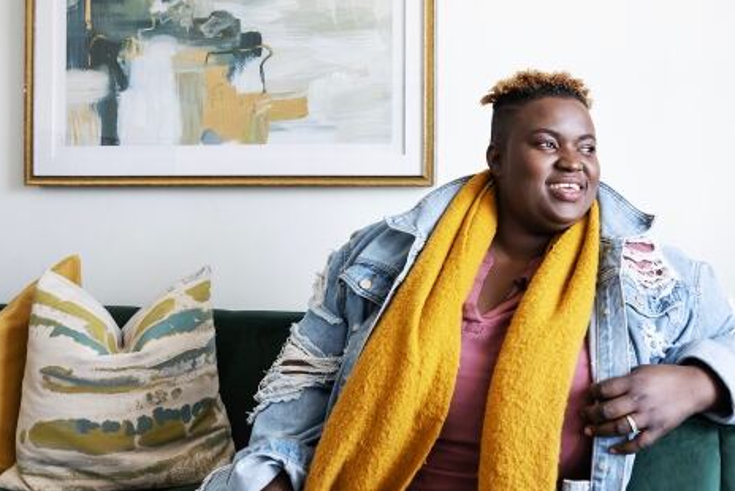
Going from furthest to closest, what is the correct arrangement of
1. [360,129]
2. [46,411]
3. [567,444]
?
1. [360,129]
2. [46,411]
3. [567,444]

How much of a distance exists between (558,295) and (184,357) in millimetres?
836

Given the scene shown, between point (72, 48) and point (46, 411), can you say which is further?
point (72, 48)

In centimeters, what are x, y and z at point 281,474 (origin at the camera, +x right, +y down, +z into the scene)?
(-13, 34, 130)

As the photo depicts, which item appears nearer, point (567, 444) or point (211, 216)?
point (567, 444)

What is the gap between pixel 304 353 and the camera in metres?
1.43

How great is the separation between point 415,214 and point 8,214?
1337 millimetres

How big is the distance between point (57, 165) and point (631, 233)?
150cm

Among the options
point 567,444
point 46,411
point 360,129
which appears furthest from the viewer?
point 360,129

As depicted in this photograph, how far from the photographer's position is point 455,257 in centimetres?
138

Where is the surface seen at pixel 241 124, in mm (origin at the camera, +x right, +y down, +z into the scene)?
(-308, -298, 2134)

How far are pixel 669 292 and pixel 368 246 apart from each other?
1.60ft

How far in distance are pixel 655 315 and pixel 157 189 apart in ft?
4.43

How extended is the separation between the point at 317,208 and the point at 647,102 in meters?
0.82

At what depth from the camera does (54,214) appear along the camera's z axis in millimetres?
2294

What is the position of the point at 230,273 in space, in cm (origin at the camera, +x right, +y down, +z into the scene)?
(-34, 7, 219)

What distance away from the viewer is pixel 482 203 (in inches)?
57.8

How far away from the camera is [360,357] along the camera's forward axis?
1321 mm

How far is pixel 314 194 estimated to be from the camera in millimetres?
2128

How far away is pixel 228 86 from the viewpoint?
2137 mm

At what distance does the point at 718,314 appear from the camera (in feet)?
4.47

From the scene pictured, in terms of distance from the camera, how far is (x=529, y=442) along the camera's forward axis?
3.81 ft

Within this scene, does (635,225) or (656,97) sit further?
(656,97)
